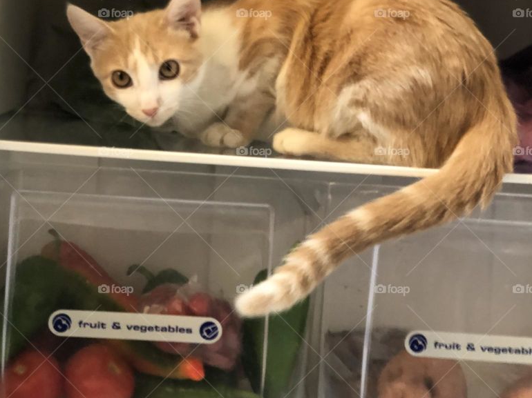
Operator: What's the 3D distance the red tomato at (27, 387) to the cat at (323, 94) (cm)? Number only.
Robot: 33.1
